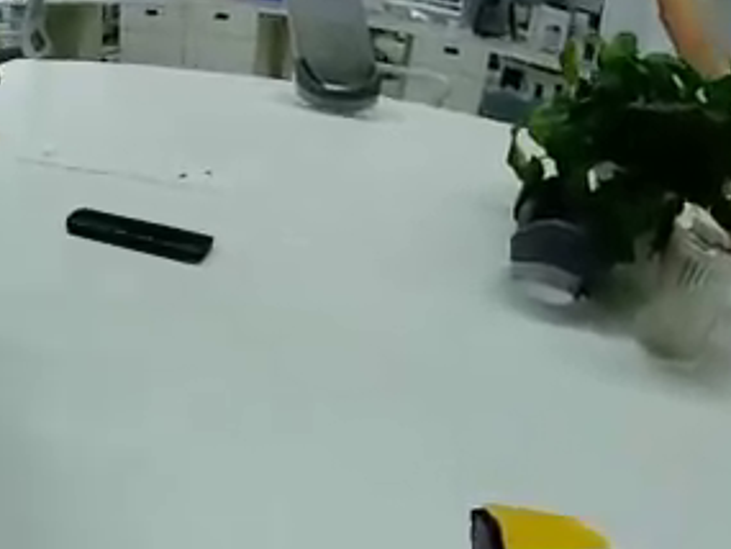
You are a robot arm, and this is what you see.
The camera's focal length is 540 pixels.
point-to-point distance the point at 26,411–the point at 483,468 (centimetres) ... 30.6
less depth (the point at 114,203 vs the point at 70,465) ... point at 70,465
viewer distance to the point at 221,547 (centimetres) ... 25.8
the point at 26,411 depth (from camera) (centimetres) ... 29.2
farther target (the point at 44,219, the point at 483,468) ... point at 44,219
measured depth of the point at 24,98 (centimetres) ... 79.3
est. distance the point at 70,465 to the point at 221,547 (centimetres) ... 10.4
